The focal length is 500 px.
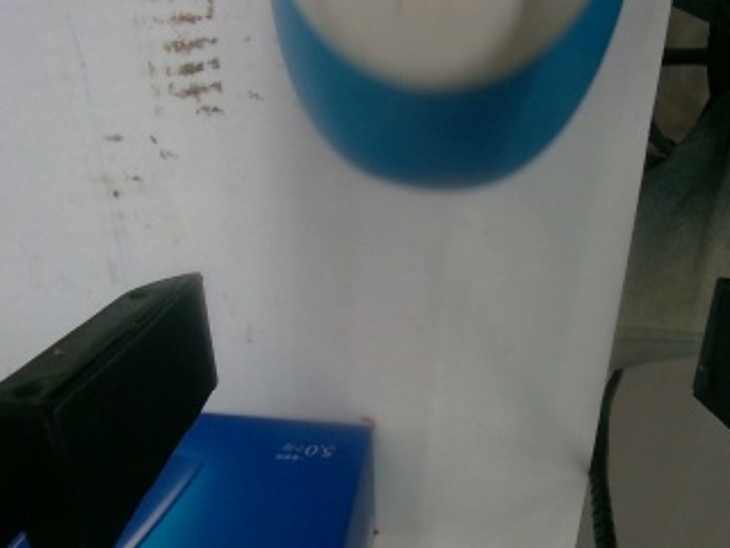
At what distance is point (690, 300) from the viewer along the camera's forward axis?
0.389 meters

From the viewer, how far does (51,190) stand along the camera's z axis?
0.304 m

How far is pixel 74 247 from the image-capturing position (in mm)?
314

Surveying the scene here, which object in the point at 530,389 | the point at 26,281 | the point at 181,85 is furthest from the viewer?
the point at 26,281

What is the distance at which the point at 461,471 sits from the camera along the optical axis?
325mm

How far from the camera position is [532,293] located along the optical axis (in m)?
0.277

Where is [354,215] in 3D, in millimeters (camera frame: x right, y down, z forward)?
(-5, -33, 279)

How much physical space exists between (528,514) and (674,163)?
31.8cm

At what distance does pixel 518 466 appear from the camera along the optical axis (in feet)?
1.041

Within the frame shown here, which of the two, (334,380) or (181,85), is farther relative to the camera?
(334,380)

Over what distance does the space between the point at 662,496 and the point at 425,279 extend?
3.901 feet

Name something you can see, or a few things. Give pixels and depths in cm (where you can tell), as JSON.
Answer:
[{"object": "blue box", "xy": [263, 480], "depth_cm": 28.0}, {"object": "blurred bottle", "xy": [445, 103]}]

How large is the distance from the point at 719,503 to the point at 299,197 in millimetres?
1329

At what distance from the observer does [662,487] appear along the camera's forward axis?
1.106 meters

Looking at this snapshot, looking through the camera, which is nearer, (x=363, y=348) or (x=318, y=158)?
(x=318, y=158)

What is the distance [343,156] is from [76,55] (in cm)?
15.1

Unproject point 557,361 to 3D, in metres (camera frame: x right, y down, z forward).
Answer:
(0.116, 0.053, 0.288)

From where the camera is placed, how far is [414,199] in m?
0.270
